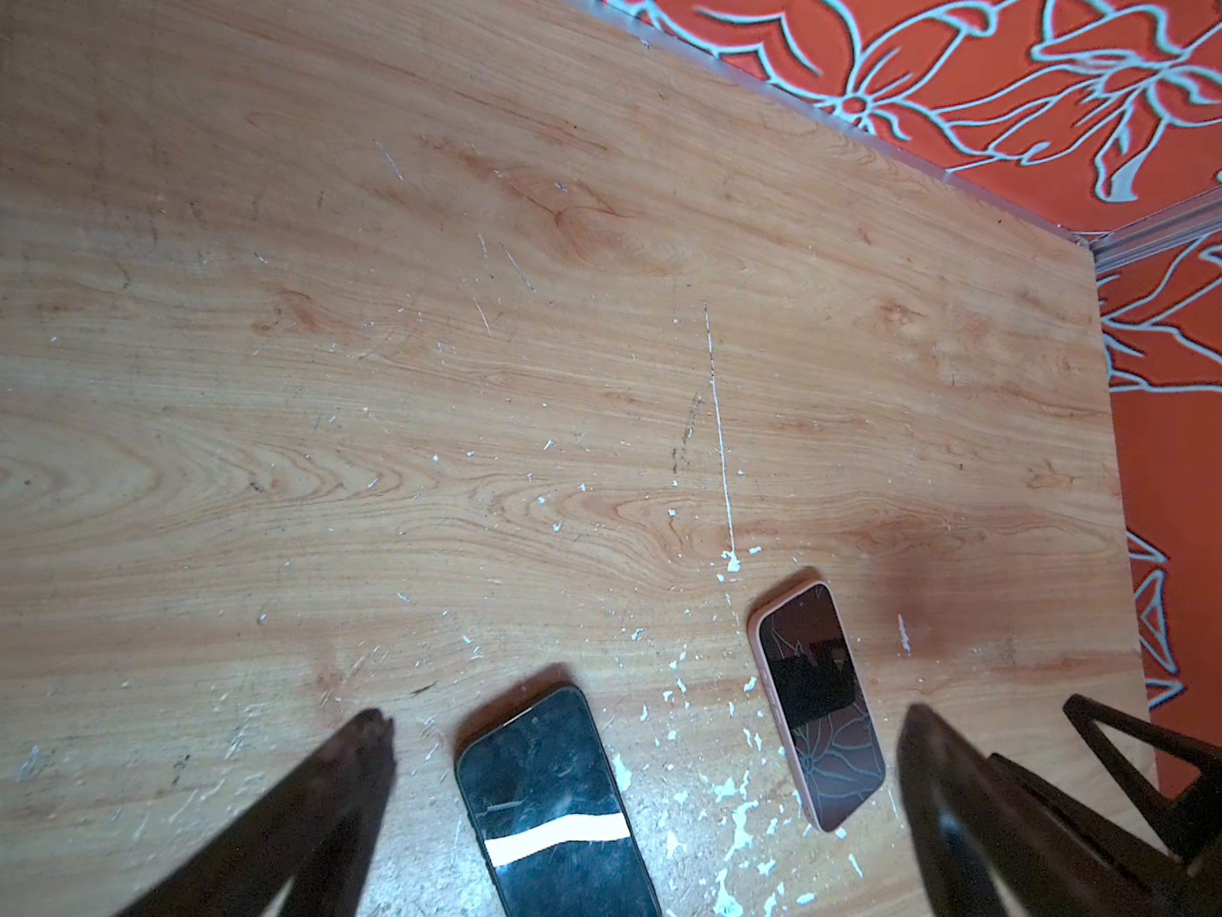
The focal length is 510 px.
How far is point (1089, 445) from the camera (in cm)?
57.8
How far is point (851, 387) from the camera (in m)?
0.43
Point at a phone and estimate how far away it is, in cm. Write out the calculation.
Position in the image: (536, 781)
Opposite edges: (480, 847), (620, 798)
Apparent size = √((620 − 480)² + (847 − 798)²) = 148 px
Actual size ≈ 7.7 cm
Depth = focal length × actual size / apparent size = 510 × 7.7 / 148 = 26.5 cm
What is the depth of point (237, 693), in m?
0.24
